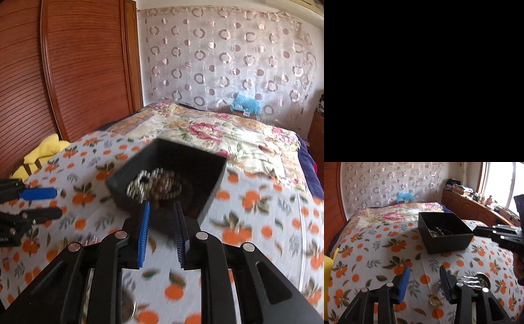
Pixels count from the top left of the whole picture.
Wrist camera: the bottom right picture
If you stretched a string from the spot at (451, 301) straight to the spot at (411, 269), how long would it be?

About 129 mm.

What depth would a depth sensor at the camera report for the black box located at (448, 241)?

About 198 mm.

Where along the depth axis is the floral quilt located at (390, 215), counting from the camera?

About 999 mm.

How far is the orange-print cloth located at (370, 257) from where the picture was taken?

About 188 mm.

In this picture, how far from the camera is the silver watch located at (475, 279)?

About 165 mm.

